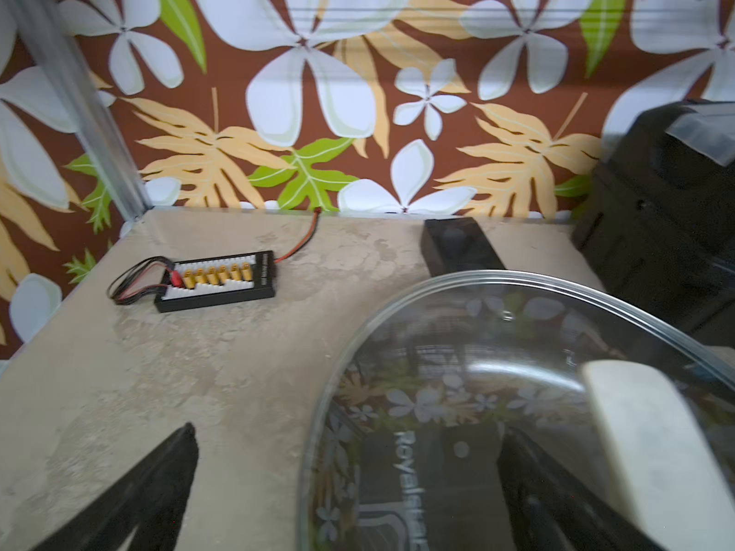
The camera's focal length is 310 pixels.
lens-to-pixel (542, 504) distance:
79mm
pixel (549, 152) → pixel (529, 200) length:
78mm
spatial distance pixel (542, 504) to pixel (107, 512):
97mm
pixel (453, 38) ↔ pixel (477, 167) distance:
173mm
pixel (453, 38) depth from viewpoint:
383mm
